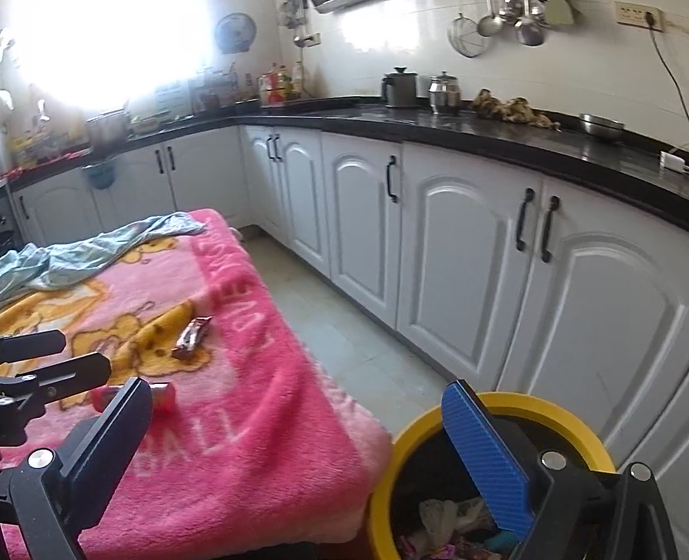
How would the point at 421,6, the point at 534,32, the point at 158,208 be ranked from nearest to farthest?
the point at 534,32 < the point at 421,6 < the point at 158,208

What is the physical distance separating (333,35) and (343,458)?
2081mm

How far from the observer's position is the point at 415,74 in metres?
1.321

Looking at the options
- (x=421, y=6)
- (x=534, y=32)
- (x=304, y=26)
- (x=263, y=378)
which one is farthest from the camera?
(x=304, y=26)

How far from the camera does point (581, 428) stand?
1.071ft

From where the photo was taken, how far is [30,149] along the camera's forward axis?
4.442 feet

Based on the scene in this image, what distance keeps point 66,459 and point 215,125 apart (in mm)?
1940

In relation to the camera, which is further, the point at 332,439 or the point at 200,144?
the point at 200,144

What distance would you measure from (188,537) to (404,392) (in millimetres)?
920

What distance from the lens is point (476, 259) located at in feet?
2.581

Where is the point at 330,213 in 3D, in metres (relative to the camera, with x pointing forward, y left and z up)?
(1.287, 0.050, 0.238)

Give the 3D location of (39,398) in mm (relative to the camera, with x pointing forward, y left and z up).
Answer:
(110, 134, -54)

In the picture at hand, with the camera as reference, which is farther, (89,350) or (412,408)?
(412,408)

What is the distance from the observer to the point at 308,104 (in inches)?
55.83

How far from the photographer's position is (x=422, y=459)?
0.374m

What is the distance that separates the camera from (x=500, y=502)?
7.6 centimetres

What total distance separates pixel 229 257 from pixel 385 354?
0.756m

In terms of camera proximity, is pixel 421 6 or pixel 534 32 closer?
pixel 534 32

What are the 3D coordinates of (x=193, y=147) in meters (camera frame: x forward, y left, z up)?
(1.670, 0.771, 0.699)

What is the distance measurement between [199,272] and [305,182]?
2.900 feet

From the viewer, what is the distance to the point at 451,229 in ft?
2.697

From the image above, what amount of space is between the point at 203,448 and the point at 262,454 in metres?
0.060

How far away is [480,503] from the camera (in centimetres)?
41.6
